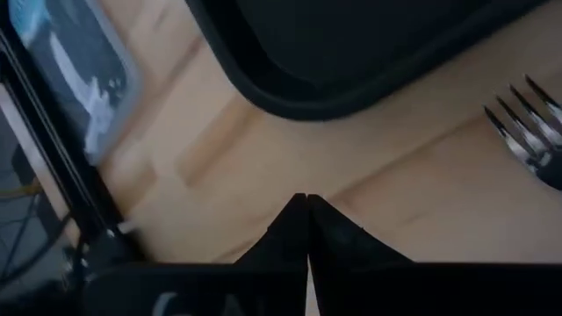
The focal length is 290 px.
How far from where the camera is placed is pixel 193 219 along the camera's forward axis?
0.295 meters

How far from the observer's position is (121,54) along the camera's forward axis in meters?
0.271

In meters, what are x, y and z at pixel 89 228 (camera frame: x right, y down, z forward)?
(-0.250, 0.087, 0.363)

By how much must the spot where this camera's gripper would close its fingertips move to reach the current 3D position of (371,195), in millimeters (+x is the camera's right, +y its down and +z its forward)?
(46, 3, 71)

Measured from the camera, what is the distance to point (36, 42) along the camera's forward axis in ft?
1.087

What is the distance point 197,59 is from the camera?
22.9 centimetres

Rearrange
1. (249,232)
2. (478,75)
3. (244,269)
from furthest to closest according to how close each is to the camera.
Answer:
(249,232)
(478,75)
(244,269)

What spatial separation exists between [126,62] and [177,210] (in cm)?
15.5

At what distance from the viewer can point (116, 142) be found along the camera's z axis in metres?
0.323

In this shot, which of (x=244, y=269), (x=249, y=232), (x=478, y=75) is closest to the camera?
(x=244, y=269)

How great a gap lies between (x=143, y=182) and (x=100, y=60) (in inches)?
5.25

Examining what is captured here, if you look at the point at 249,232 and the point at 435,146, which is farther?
the point at 249,232

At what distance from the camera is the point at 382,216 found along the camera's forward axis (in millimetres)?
179

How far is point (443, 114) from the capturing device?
14.9cm

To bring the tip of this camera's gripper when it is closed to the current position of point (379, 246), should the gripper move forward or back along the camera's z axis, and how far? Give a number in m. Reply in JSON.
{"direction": "back", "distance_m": 0.043}

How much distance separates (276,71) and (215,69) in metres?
0.064

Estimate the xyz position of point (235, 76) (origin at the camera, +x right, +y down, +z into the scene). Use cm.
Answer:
(-3.1, -5.5, 18.5)

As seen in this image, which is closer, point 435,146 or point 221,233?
point 435,146

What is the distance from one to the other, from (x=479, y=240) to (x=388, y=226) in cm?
4.8

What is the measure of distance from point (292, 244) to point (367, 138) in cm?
12.3

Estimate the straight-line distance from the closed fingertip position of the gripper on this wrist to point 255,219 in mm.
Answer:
152

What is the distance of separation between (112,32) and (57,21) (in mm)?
88

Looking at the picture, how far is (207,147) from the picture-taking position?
0.256m

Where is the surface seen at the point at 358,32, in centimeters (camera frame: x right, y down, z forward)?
(4.1, -7.0, 15.5)

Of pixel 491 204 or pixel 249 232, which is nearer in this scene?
pixel 491 204

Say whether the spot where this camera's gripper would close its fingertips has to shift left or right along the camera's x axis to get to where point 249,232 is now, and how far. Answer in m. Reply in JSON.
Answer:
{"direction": "left", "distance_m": 0.041}

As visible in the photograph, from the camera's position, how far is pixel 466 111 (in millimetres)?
143
